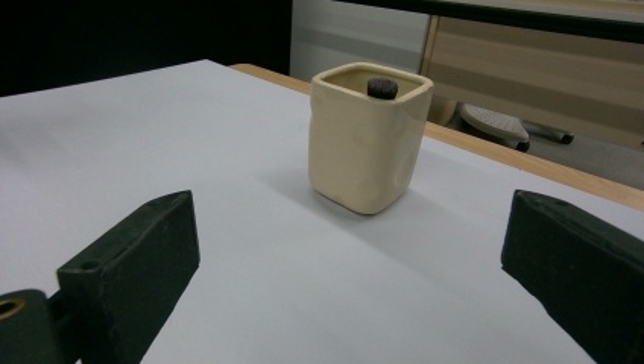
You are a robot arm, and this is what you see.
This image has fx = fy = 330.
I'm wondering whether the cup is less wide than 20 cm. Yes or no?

yes

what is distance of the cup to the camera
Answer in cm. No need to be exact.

24 cm

